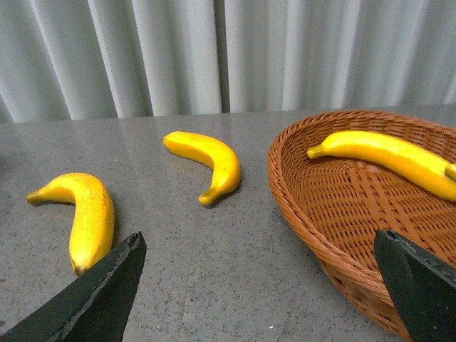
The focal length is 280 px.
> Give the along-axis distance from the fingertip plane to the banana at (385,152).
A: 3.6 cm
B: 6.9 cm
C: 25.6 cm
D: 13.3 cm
C
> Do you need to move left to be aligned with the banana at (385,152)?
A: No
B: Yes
A
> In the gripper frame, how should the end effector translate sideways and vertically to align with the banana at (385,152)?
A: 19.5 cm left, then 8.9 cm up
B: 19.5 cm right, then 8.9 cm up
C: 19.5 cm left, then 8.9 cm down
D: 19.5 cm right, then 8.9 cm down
D
